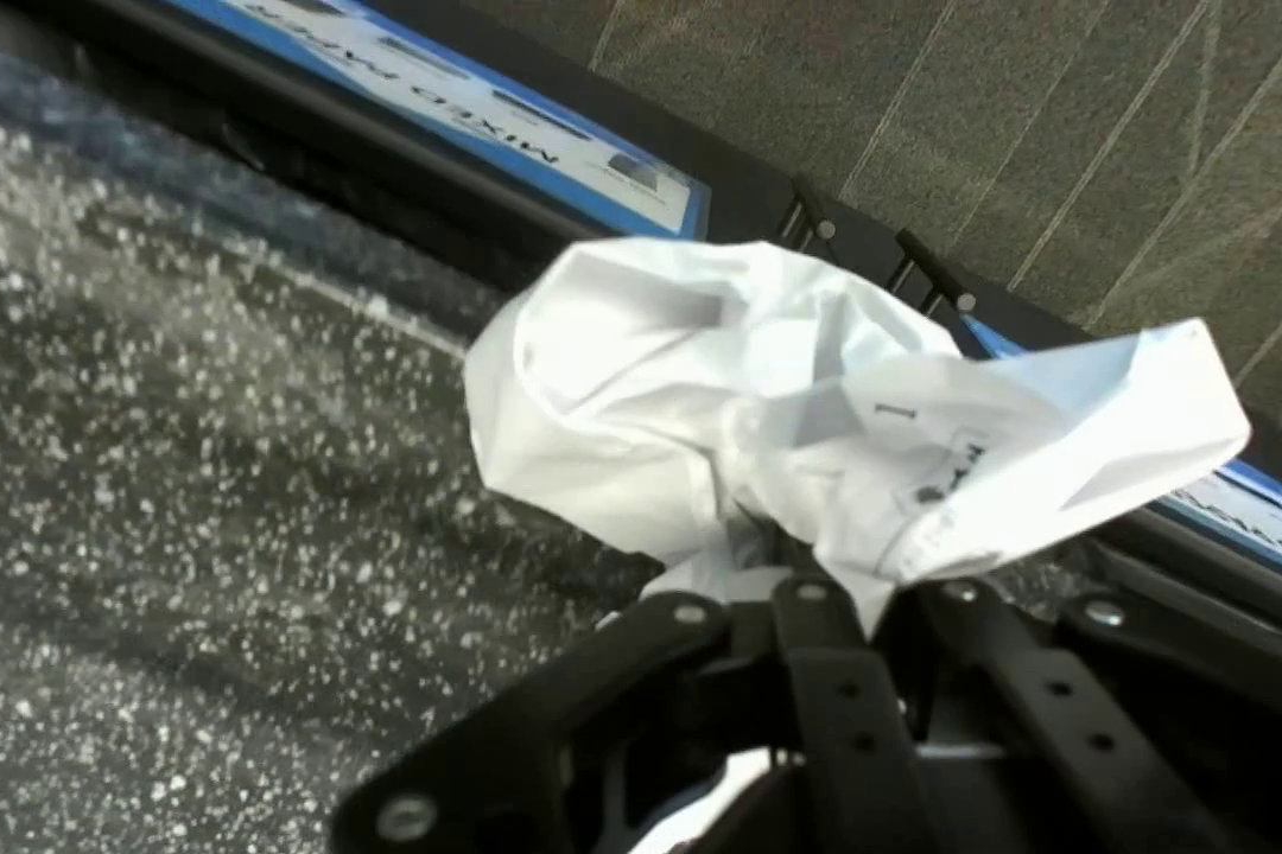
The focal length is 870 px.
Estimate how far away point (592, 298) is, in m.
0.153
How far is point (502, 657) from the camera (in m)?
0.199
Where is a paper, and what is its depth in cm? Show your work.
Location: (714, 389)
Opposite edges: (466, 372), (1157, 496)
Size in the image = √((1157 − 466)² + (496 − 372)²) = 702 px
Real size ≈ 11.8 cm
Distance from the camera = focal length × real size / size in the image = 870 × 11.8 / 702 = 14.6 cm
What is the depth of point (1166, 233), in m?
0.980
